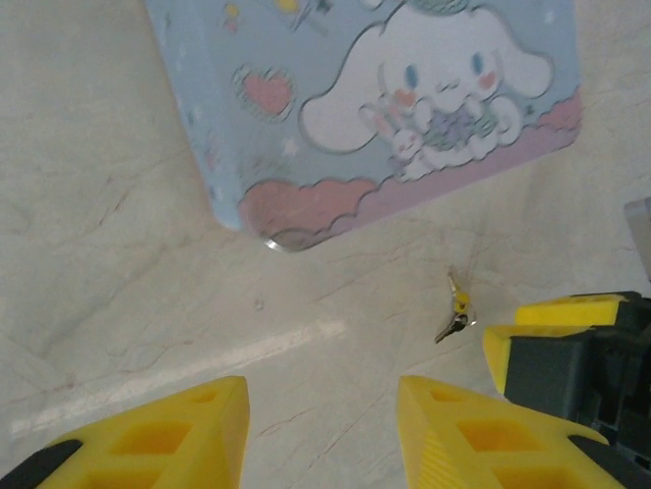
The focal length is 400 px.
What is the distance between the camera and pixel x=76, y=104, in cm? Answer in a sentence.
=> Pixel x=76, y=104 sits 16.0 cm from the camera.
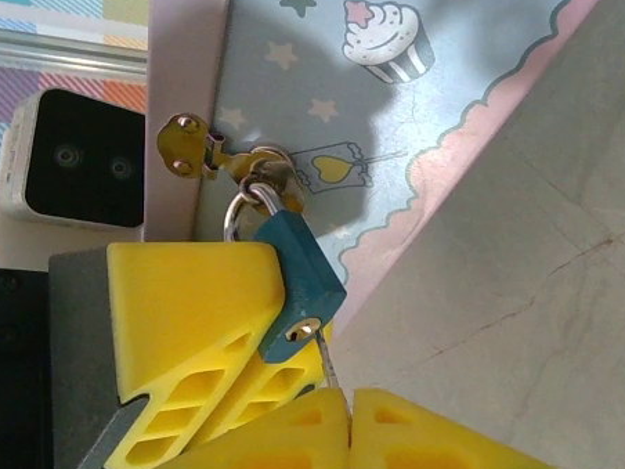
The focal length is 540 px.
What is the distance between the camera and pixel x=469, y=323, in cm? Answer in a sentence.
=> Pixel x=469, y=323 sits 20.9 cm from the camera.
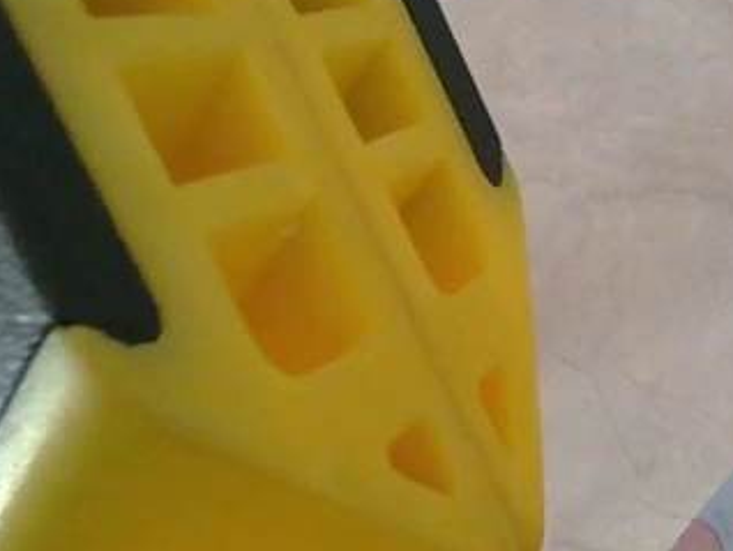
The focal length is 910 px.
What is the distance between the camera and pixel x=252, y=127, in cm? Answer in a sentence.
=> Pixel x=252, y=127 sits 6.4 cm from the camera.
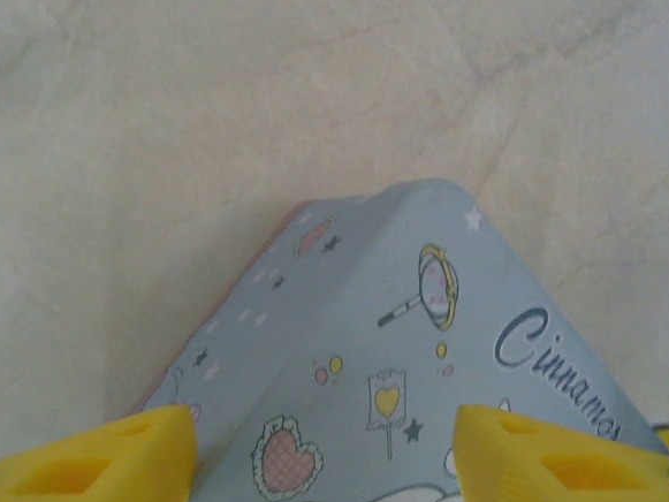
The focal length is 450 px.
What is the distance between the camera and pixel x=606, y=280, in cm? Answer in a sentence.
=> Pixel x=606, y=280 sits 27.6 cm from the camera.
